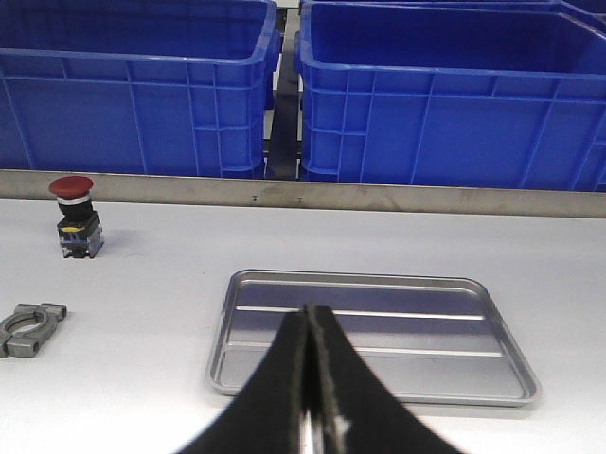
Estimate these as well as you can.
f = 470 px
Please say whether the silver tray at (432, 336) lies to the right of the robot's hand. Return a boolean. True
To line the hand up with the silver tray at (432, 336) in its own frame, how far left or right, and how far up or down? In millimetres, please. Move the gripper 104 mm right and 157 mm down.
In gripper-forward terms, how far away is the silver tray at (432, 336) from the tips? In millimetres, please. Close to 229 mm.
